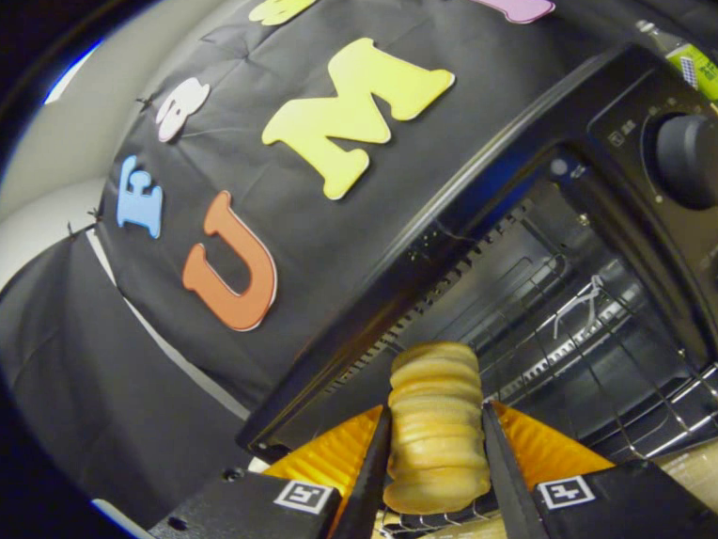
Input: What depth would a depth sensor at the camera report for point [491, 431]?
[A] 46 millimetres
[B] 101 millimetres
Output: B
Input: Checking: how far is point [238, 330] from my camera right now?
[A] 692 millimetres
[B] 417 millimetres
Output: A
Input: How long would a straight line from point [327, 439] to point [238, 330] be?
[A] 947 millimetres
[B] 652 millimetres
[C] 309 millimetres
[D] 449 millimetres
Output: B
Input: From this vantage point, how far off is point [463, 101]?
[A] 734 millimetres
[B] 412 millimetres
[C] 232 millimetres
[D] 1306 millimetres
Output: B
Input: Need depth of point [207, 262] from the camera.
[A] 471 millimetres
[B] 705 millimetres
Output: B
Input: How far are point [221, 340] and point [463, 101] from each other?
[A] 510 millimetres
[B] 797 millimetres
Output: B
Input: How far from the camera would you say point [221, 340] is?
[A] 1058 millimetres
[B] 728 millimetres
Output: B
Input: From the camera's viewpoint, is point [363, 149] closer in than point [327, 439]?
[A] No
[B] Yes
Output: A
